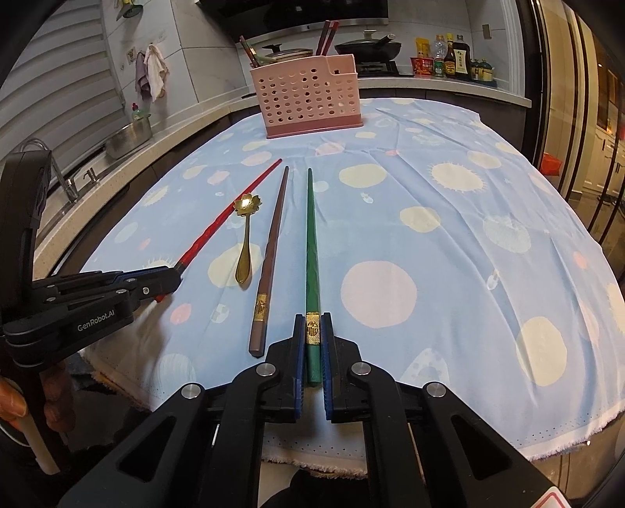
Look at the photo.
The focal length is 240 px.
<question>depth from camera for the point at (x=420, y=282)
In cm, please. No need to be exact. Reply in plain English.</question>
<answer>In this image, the depth of the point at (x=420, y=282) is roughly 14 cm.</answer>
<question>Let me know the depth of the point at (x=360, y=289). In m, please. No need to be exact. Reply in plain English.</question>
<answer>The distance from the camera to the point at (x=360, y=289) is 0.14 m.</answer>
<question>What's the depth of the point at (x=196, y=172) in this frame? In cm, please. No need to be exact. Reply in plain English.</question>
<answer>In camera coordinates, the point at (x=196, y=172) has a depth of 36 cm.</answer>
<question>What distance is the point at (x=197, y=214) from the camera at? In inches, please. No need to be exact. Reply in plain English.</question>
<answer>Measured from the camera, the point at (x=197, y=214) is 10 in away.</answer>
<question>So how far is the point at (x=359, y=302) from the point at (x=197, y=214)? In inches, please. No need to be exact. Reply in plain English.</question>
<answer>Measured in 3D, the distance from the point at (x=359, y=302) to the point at (x=197, y=214) is 8 in.</answer>
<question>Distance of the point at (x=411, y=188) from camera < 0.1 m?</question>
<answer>No</answer>
